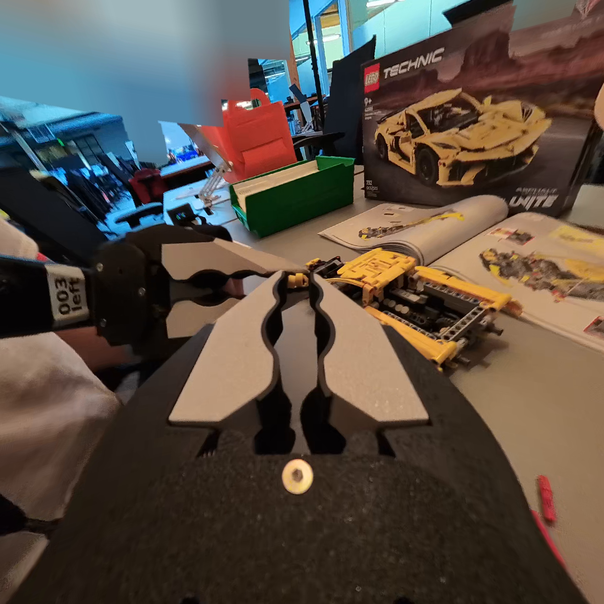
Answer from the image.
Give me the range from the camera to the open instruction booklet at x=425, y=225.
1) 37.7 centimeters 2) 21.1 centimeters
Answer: 1
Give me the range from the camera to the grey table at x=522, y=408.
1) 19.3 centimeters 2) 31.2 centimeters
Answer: 1
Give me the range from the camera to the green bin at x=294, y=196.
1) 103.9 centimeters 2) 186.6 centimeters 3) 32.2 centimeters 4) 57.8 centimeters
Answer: 4
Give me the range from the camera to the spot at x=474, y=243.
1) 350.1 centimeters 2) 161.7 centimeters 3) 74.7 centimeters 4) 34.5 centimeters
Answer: 4
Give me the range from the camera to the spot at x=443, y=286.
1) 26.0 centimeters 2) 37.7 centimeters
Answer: 1
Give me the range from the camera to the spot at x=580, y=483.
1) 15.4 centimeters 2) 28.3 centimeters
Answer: 1
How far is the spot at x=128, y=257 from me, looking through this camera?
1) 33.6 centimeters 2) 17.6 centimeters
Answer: 2
